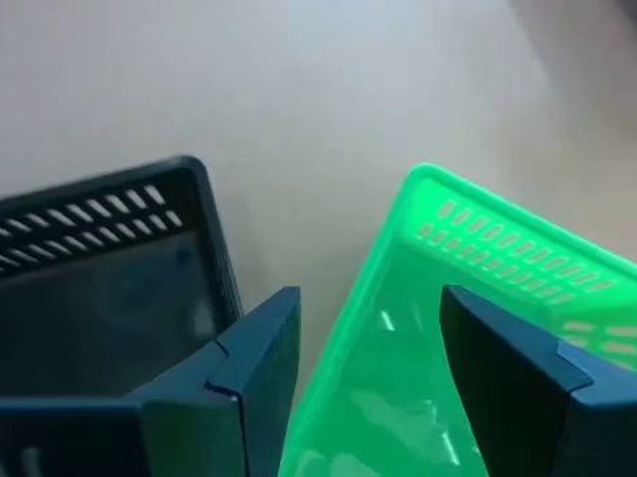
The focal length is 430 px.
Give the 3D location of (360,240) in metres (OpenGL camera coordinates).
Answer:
(0.021, -0.001, -0.216)

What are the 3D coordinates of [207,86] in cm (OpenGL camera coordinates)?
(-5.8, 8.0, -23.0)

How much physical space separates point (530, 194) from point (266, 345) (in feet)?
0.65

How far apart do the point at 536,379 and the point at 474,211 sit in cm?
10.4

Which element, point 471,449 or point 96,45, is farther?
point 96,45

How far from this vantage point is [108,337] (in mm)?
202

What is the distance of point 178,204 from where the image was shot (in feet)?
0.59

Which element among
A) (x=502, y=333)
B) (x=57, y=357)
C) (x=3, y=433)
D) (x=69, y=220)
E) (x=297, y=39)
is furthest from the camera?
(x=297, y=39)

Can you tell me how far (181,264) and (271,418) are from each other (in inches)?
5.79

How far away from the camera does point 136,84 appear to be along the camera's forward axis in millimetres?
229

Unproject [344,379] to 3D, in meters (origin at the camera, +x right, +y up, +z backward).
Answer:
(0.012, -0.066, -0.201)

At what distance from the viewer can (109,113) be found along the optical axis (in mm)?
226

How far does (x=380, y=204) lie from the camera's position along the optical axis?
22.0 cm

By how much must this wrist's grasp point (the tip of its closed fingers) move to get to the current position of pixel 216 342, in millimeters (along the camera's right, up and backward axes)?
(-34, 1, 34)

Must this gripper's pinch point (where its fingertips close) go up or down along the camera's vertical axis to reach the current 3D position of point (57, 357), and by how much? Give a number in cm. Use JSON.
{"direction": "down", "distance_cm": 3.5}

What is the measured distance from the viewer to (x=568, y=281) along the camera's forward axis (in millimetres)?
175

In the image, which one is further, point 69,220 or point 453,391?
point 453,391

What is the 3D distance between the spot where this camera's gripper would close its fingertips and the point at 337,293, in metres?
0.10

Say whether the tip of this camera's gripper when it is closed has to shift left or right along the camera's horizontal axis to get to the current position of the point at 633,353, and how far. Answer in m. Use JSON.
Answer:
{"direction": "right", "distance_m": 0.103}

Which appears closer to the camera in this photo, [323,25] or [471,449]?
[471,449]

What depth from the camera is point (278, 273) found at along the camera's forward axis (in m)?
0.21

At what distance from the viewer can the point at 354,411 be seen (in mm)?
198

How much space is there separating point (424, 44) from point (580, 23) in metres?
0.10

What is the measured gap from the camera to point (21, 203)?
15.1 cm

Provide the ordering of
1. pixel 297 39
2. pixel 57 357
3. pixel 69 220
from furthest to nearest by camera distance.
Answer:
pixel 297 39 > pixel 57 357 > pixel 69 220

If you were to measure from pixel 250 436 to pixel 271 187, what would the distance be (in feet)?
0.55

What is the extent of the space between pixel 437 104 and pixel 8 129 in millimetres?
220
